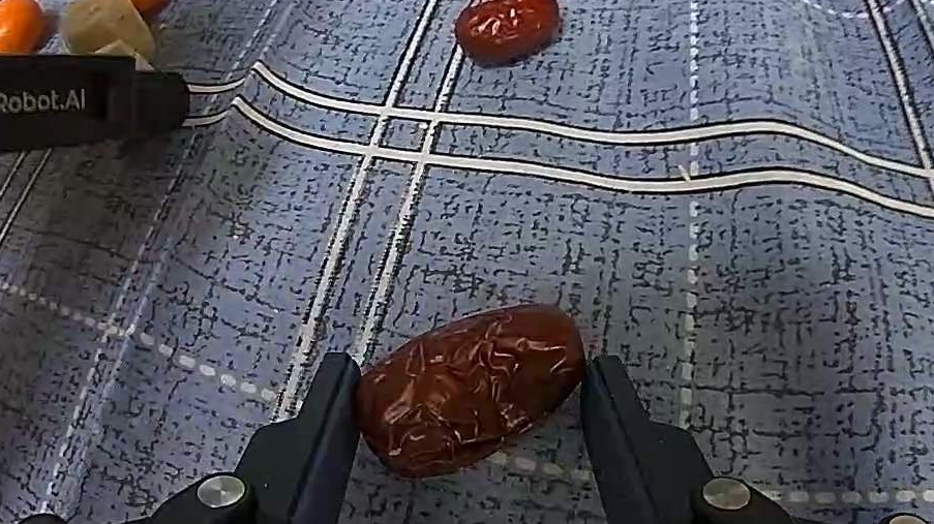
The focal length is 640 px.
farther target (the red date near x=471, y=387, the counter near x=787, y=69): the counter
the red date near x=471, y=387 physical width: 2.4 cm
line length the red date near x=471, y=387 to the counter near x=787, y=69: 12.4 cm
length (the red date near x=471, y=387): 4.3 cm
